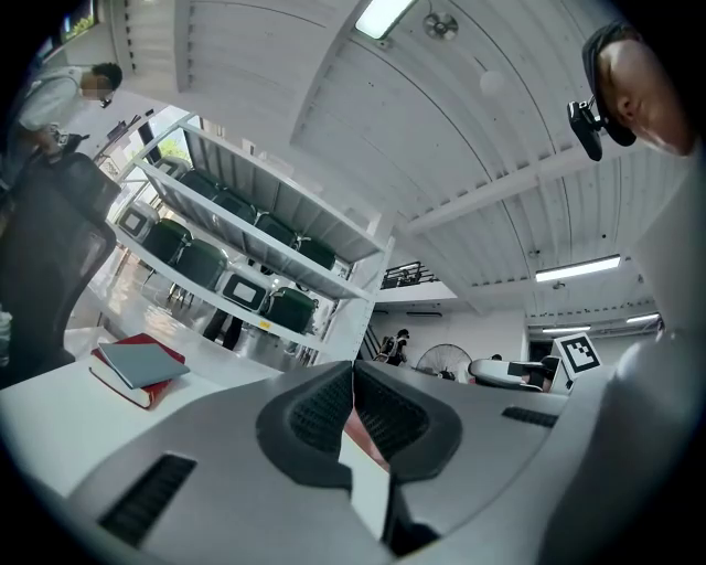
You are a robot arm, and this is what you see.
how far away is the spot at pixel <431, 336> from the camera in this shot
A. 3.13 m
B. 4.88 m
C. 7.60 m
B
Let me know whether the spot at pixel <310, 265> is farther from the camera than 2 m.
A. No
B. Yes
A
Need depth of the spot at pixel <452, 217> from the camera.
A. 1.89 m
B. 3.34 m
A
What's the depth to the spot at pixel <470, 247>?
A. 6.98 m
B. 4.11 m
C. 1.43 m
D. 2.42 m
D
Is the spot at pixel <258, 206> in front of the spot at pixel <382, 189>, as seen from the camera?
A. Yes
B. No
A
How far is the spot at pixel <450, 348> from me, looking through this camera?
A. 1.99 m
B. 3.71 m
A
